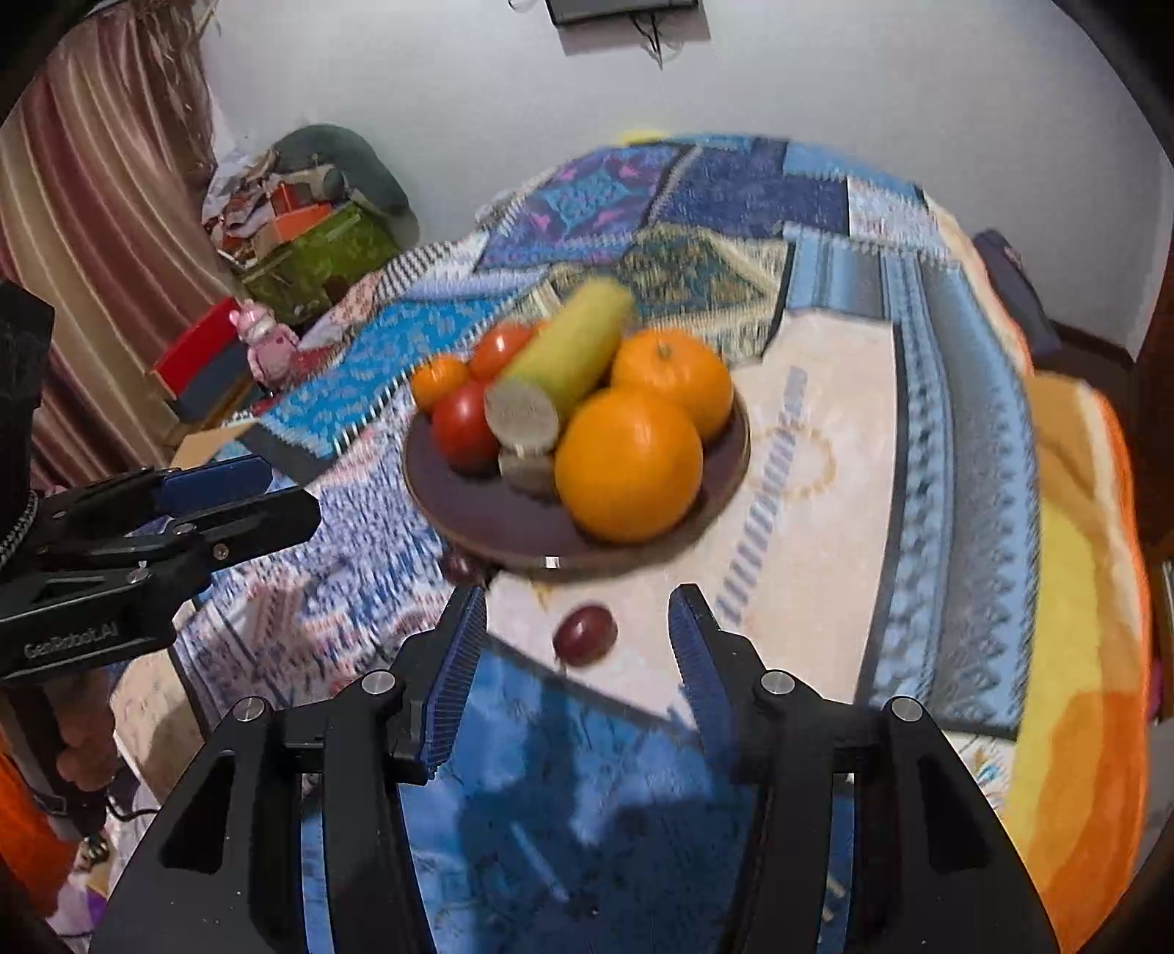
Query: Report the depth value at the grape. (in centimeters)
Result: 16.8 cm
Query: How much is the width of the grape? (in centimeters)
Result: 2.8 cm
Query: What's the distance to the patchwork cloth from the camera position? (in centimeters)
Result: 21.0 cm
